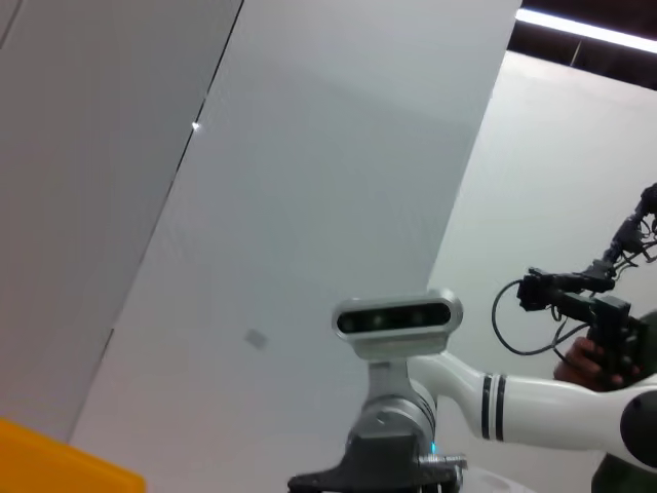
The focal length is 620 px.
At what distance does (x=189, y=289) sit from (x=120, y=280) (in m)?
0.095

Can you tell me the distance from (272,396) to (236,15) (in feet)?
1.905

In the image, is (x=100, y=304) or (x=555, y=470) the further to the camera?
(x=555, y=470)

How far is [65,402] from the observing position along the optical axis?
845mm

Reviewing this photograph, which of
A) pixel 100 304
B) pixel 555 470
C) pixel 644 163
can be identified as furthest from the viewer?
pixel 644 163

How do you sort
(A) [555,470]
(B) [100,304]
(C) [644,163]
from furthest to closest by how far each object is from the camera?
(C) [644,163] → (A) [555,470] → (B) [100,304]

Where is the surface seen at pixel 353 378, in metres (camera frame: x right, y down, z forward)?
(0.045, 0.180, 0.871)

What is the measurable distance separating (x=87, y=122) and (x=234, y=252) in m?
0.296

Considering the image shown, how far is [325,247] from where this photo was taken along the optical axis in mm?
905

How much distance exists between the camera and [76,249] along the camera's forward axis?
0.748 meters

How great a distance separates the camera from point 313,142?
36.70 inches

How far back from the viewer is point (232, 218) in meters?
0.922

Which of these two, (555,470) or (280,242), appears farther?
(555,470)

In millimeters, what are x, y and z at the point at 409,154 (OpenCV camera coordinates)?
(128, -139, 918)

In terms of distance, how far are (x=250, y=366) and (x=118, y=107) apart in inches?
15.29

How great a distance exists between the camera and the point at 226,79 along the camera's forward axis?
3.155 feet

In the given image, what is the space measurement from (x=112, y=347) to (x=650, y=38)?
2.576 meters

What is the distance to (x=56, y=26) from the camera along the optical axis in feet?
1.927

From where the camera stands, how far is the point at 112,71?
0.698 meters

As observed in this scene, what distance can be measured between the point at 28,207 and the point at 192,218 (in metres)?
0.308

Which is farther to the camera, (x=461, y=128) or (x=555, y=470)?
(x=555, y=470)

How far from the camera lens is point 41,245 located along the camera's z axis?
0.680 metres

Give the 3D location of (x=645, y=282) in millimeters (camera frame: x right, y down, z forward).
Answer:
(920, 95, 1796)
